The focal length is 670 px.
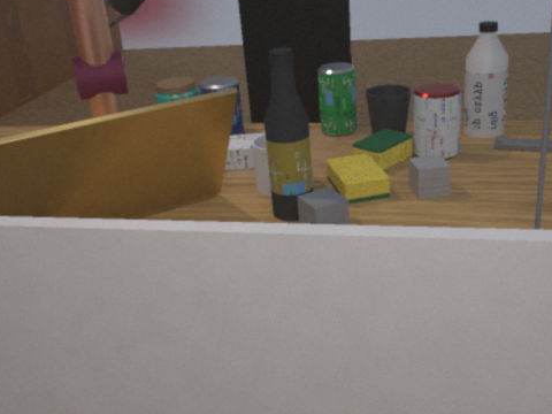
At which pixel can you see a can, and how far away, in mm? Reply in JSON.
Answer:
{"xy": [337, 99], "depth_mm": 1193}

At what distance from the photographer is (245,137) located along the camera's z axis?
3.796 ft

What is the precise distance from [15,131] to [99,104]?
12.75 inches

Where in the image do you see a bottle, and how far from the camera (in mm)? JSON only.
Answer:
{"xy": [485, 84], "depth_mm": 1121}

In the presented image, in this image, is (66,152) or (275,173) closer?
(66,152)

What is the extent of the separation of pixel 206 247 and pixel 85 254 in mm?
126

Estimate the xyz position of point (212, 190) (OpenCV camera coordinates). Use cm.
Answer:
(-9.6, -2.5, 101.5)

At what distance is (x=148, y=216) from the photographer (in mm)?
990

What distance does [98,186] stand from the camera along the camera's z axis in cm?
88.7

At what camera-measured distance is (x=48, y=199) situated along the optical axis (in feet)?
2.833

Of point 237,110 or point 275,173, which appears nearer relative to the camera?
point 275,173

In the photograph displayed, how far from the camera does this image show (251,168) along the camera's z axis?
1.124 metres

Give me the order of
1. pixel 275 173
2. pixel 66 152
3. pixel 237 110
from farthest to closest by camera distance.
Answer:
pixel 237 110
pixel 275 173
pixel 66 152

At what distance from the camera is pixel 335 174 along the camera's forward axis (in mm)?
998

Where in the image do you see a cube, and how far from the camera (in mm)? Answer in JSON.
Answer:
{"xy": [429, 176], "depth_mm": 948}

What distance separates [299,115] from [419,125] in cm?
27.7

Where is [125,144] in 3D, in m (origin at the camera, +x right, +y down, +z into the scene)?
(-0.188, -0.079, 0.844)

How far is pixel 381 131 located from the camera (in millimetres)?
1119

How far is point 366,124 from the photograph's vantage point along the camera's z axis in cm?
127.7

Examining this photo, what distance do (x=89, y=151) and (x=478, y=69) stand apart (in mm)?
655
